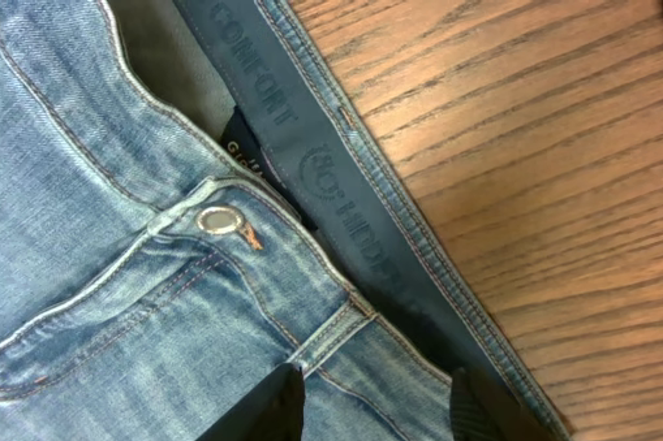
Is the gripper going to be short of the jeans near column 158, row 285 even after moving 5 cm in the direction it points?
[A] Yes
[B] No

[A] Yes

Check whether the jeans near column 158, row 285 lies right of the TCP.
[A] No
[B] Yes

[A] No

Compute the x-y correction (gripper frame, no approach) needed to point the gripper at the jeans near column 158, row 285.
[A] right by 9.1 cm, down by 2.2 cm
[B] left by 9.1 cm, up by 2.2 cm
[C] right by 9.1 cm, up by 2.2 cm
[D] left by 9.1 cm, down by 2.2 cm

[D] left by 9.1 cm, down by 2.2 cm

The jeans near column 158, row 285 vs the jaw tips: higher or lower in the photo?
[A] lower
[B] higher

[B] higher

